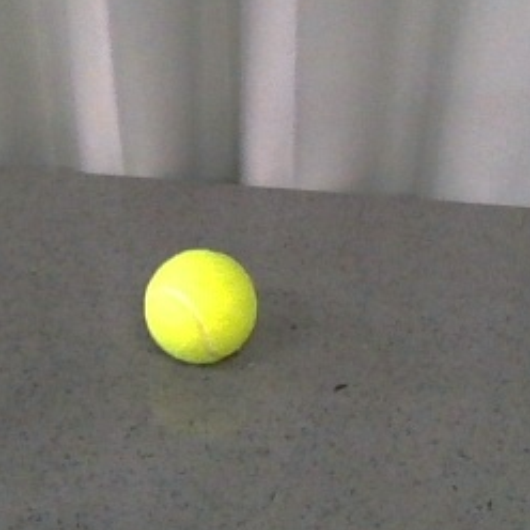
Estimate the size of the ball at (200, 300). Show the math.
Real size ≈ 6.6 cm
Opposite edges: (200, 251), (200, 362)
Size in the image = 362 - 251 = 111 px
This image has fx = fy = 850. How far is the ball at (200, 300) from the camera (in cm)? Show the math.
Depth = focal length * real size / size in the image = 850 * 6.6 / 111 = 50.5 cm
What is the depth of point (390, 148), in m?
0.722
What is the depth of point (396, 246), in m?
0.645
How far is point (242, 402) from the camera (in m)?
0.497
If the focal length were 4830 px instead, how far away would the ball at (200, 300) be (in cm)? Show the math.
Depth = focal length * real size / size in the image = 4830 * 6.6 / 111 = 287.2 cm
